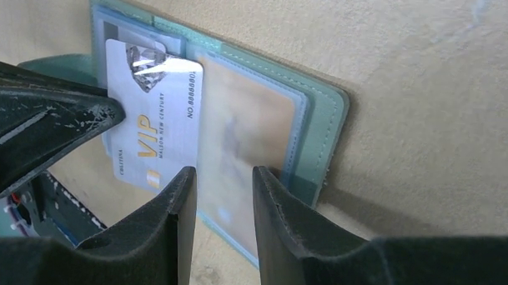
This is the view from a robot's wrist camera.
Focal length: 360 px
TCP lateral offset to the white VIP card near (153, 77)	left 3 centimeters
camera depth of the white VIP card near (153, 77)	17 centimeters
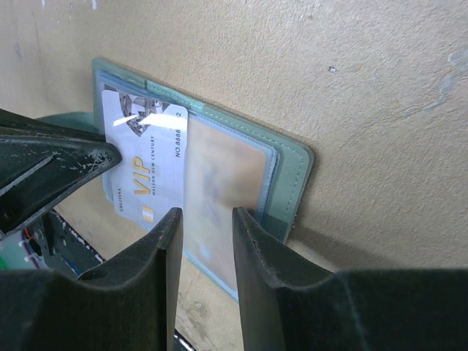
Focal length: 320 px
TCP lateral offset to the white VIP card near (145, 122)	left 3 centimeters
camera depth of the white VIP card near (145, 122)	17 centimeters
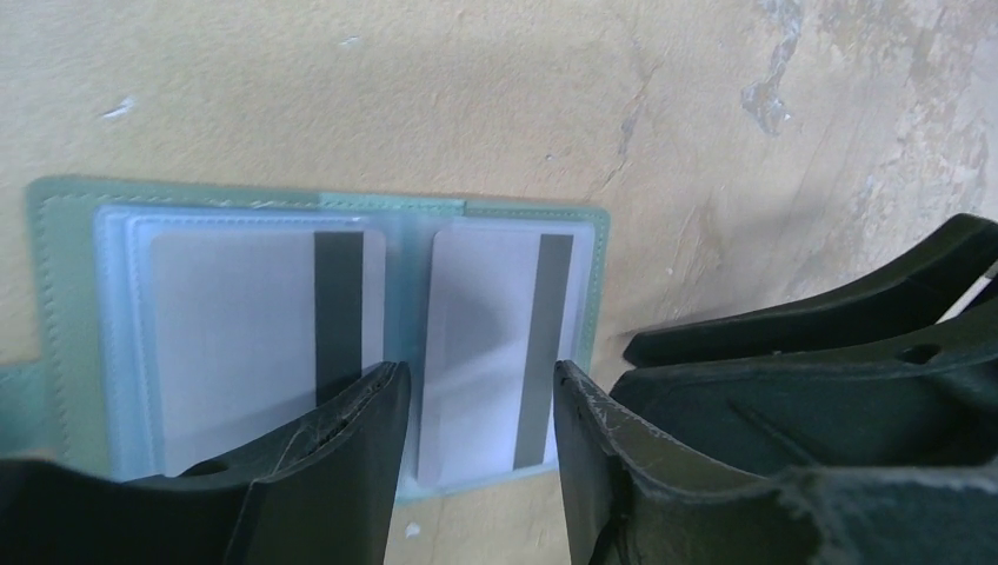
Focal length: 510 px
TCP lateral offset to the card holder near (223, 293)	left 6 centimeters
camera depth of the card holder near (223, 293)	13 centimeters
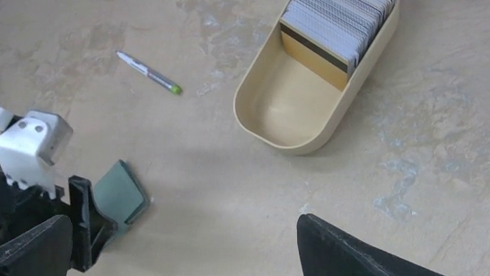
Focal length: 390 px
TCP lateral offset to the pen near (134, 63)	left 7 centimeters
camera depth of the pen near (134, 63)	53 centimeters
